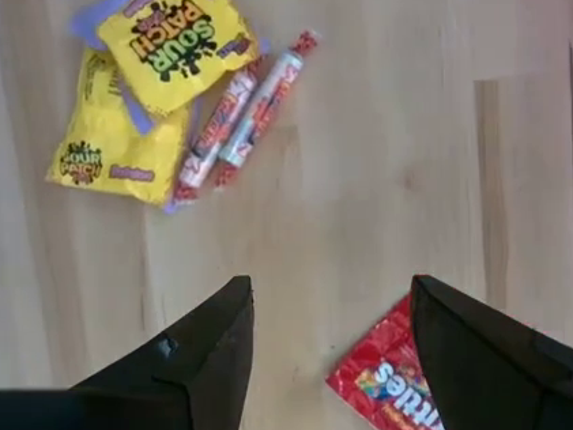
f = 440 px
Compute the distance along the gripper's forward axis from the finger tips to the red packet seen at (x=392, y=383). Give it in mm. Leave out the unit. 87
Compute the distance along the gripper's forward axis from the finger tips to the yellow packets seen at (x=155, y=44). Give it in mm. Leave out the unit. 132
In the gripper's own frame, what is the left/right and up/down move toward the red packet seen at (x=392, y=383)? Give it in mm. right: 36 and down: 100
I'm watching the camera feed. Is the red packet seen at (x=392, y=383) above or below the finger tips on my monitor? below
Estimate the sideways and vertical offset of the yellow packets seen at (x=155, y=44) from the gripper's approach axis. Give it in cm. left: 8.1 and up: 6.2
